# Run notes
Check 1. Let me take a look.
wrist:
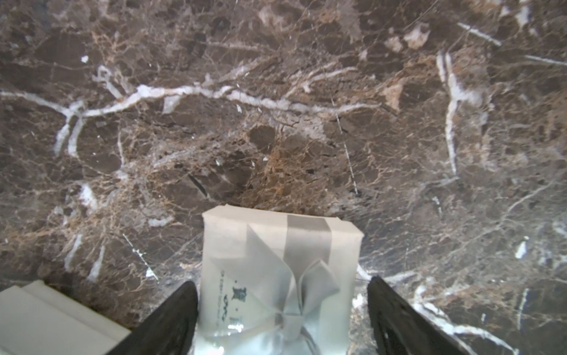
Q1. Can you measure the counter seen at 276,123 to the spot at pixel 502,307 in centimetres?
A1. Roughly 19.0 centimeters in a straight line.

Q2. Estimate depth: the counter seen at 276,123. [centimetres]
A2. 12.3 centimeters.

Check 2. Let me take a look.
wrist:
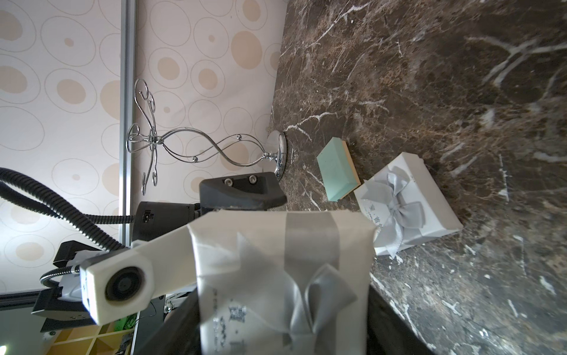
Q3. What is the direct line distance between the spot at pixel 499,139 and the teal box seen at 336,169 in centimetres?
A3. Just about 16.8 centimeters.

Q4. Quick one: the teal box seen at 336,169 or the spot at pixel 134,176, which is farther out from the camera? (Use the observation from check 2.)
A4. Looks like the spot at pixel 134,176.

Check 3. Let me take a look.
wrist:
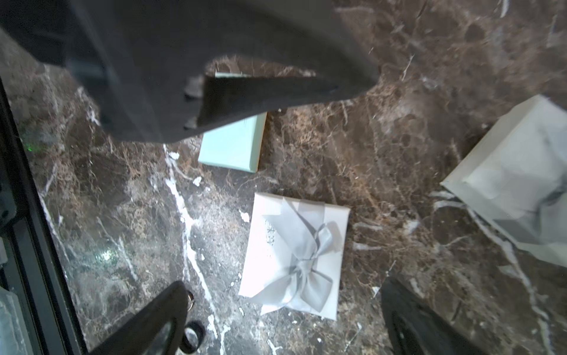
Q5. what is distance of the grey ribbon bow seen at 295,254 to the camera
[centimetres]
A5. Its depth is about 14.3 centimeters.

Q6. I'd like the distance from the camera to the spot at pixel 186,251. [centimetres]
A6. 20.2 centimeters or so.

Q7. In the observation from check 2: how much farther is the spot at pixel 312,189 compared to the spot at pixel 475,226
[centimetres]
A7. Around 23.8 centimeters deeper.

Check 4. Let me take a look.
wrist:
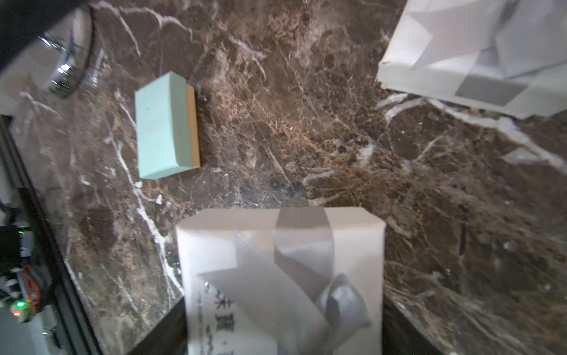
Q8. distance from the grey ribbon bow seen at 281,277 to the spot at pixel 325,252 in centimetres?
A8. I'd say 1.6 centimeters.

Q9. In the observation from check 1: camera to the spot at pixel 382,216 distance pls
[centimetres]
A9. 12.8 centimeters.

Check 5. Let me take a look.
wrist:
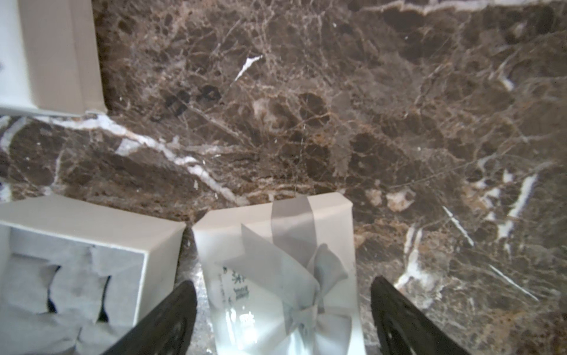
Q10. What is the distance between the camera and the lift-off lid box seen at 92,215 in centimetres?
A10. It's 9.8 centimeters away.

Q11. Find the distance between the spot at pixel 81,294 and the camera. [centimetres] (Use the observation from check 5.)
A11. The spot at pixel 81,294 sits about 9.1 centimeters away.

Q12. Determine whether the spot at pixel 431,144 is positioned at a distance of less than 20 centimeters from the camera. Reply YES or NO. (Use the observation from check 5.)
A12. YES

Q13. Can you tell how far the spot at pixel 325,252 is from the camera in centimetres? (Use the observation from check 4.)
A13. It's roughly 6.4 centimeters from the lens.

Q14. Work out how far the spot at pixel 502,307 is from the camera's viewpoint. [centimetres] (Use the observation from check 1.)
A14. Close to 13.4 centimeters.

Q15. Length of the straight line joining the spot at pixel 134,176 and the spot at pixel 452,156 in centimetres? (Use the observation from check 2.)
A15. approx 76.5 centimeters

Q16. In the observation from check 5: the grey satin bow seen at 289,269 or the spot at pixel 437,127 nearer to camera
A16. The grey satin bow seen at 289,269 is closest.

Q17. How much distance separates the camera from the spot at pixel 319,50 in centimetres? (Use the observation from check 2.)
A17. Maybe 42.0 centimeters.

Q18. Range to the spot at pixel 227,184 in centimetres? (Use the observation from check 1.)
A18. It's 12.5 centimeters away.

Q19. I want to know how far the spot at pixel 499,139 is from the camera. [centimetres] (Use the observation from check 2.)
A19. Close to 16.0 centimeters.

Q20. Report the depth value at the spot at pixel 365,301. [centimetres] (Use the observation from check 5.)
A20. The camera is 12.2 centimeters from the spot at pixel 365,301.

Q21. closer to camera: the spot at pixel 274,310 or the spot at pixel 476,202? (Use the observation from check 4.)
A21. The spot at pixel 274,310, I think.

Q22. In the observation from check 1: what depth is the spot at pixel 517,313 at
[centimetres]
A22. I'd say 13.4 centimeters.

